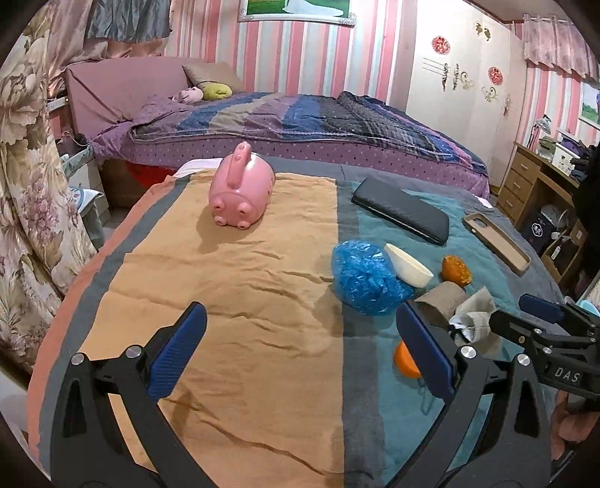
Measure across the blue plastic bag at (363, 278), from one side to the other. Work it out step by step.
Real size ≈ 5.5 cm
Opposite edges: (339, 298), (389, 259)
Apparent size = √((389 - 339)² + (298 - 259)²) = 63 px
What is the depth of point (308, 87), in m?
2.269
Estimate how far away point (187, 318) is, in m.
0.090
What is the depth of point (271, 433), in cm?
10.5
